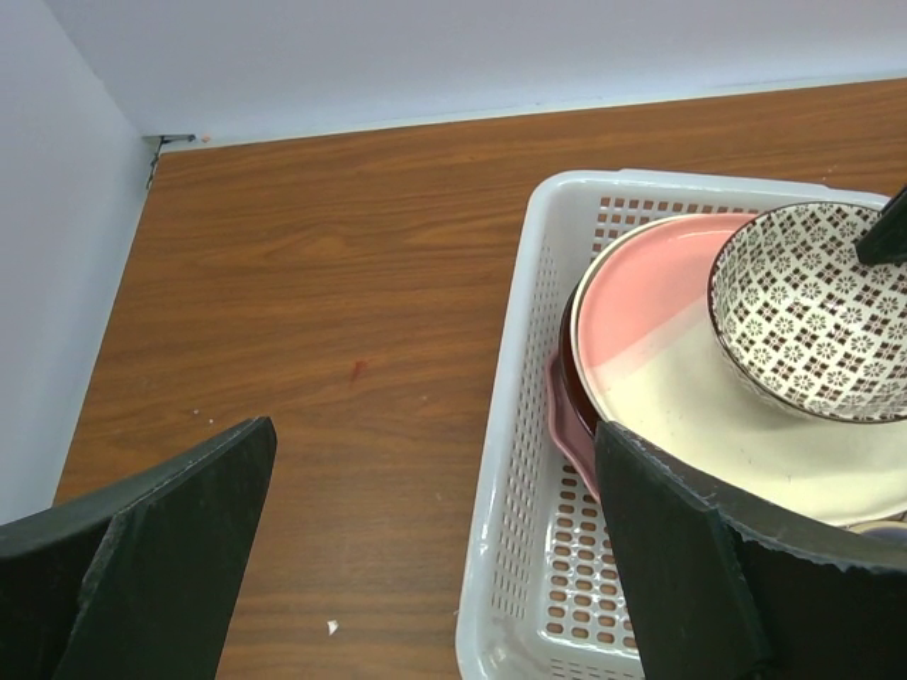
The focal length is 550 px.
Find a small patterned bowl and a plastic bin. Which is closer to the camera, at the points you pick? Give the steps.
Small patterned bowl: pixel (808, 322), depth ≈ 30.1 cm
Plastic bin: pixel (543, 612), depth ≈ 34.9 cm
Depths: 30.1 < 34.9
Answer: small patterned bowl
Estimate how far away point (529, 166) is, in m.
0.554
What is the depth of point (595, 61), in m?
0.583
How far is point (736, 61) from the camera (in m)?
0.591
